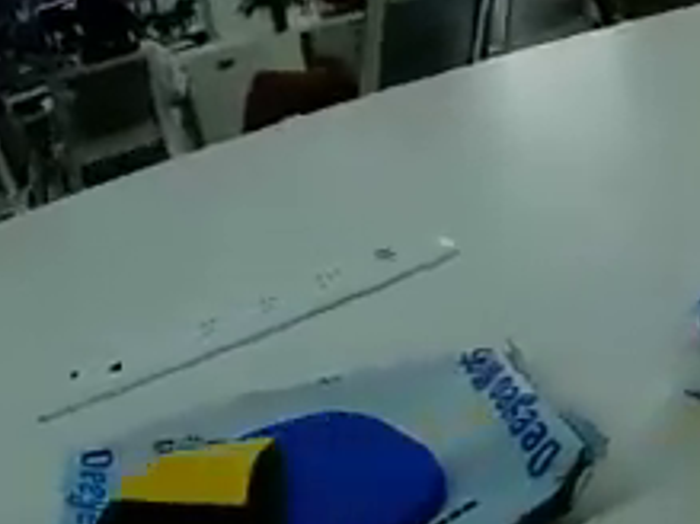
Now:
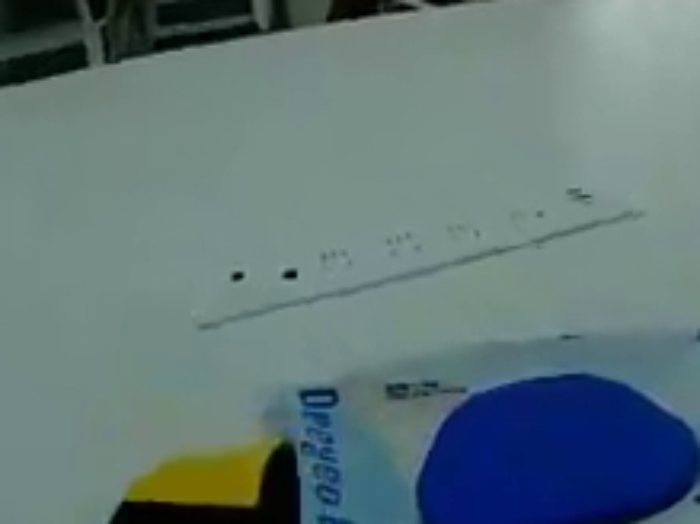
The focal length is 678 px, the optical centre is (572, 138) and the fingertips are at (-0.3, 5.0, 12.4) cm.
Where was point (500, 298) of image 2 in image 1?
[291, 356]
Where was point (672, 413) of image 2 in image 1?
[416, 440]
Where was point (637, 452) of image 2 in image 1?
[380, 482]
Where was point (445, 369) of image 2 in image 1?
[209, 422]
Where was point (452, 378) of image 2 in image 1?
[213, 430]
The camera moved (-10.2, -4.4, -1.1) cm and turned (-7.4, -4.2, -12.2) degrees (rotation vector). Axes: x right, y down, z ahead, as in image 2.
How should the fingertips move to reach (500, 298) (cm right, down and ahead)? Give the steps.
In image 1: (291, 356)
Lens distortion: too large to triangulate
Depth by eye ≈ 36.6 cm
Right of the camera ≈ -4.0 cm
Down from the camera ≈ 8.8 cm
Offset = (right, down, depth) − fingertips = (-4.0, 8.8, 36.6) − (-0.3, 5.0, 12.4) = (-3.7, 3.8, 24.2) cm
Between the fingers? no
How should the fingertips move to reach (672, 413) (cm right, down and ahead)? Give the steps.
In image 1: (416, 440)
Lens distortion: too large to triangulate
Depth by eye ≈ 26.3 cm
Right of the camera ≈ 4.2 cm
Down from the camera ≈ 11.4 cm
Offset = (right, down, depth) − fingertips = (4.2, 11.4, 26.3) − (-0.3, 5.0, 12.4) = (4.5, 6.4, 13.9) cm
Between the fingers? no
